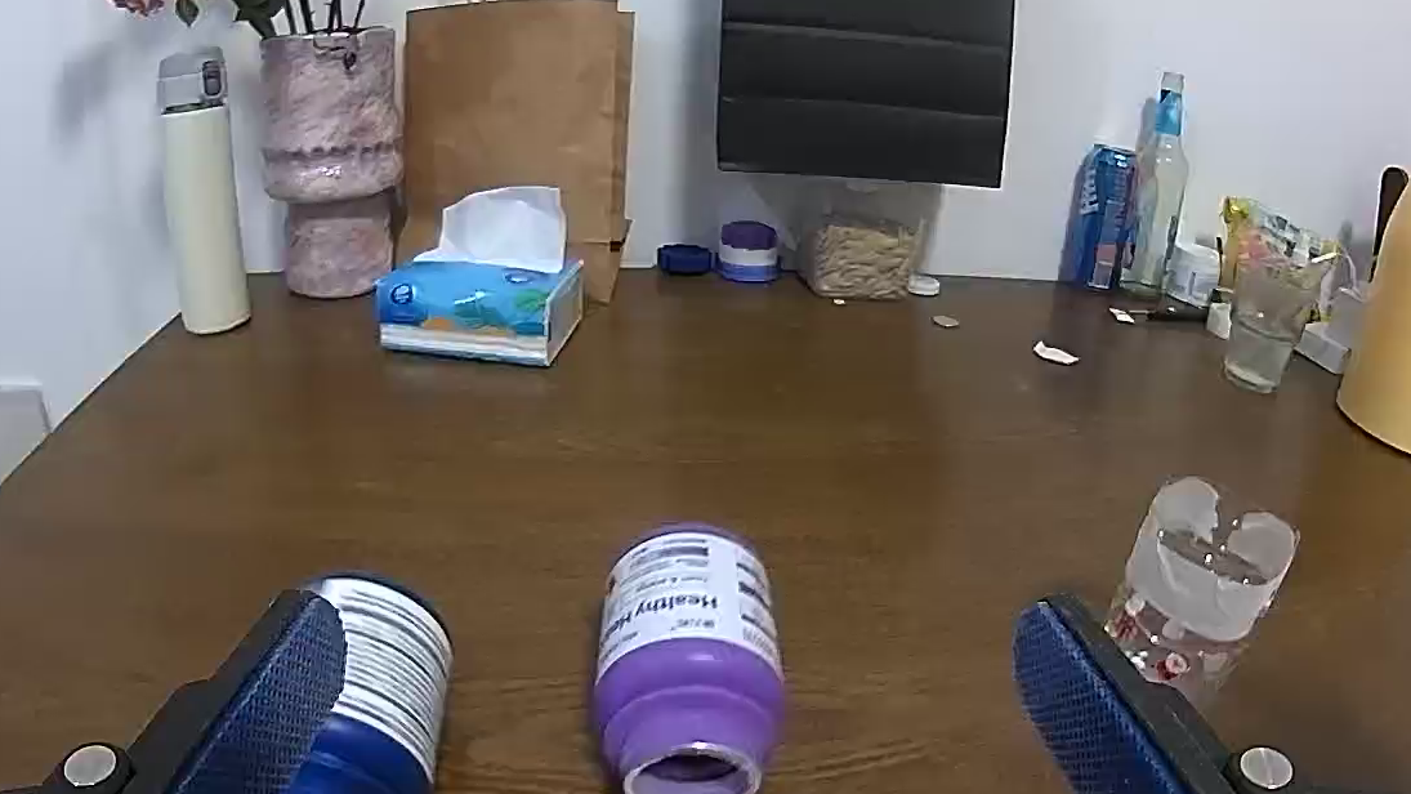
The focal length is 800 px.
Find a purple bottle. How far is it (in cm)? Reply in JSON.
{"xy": [684, 706], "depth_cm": 22.1}
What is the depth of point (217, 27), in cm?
59.3
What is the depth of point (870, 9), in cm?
59.3
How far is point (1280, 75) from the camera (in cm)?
74.6
